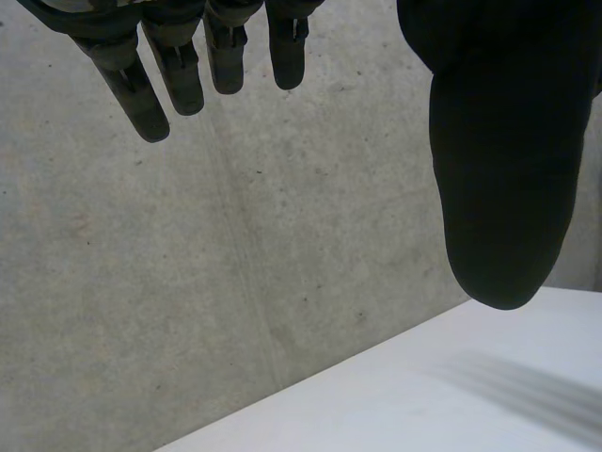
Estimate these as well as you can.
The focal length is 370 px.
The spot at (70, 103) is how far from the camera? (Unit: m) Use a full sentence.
Along the camera's viewing axis, the spot at (70, 103) is 0.612 metres out.
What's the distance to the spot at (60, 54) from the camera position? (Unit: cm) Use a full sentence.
In this image, the depth of the spot at (60, 54) is roughly 61.0 centimetres.
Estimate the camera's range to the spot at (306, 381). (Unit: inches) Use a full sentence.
The camera is separated from the spot at (306, 381) by 29.0 inches.
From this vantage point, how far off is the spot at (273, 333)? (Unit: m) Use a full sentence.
The spot at (273, 333) appears at a camera distance of 0.728 metres.
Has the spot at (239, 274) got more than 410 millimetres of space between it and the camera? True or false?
True.
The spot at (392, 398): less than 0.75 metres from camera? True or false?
True.
